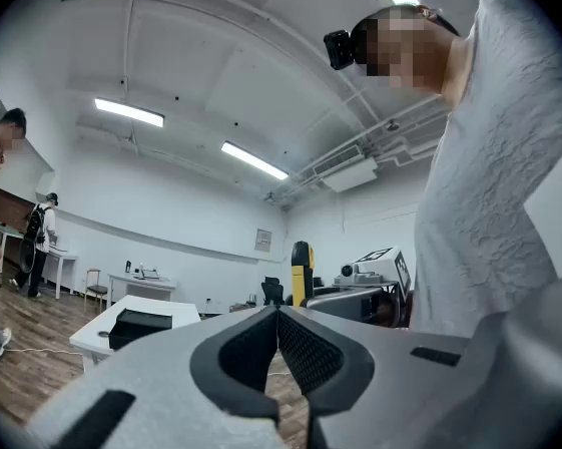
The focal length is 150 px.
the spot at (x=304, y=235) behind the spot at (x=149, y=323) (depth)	3.2 m
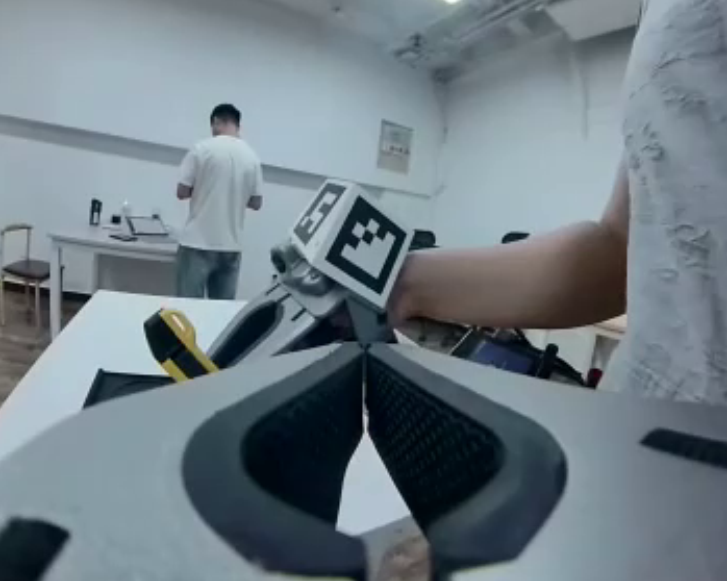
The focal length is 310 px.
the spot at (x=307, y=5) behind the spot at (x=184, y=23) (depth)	0.3 m
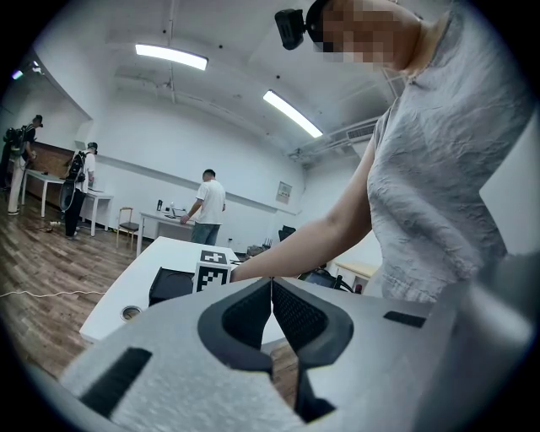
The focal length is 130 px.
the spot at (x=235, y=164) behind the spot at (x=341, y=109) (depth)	1.0 m
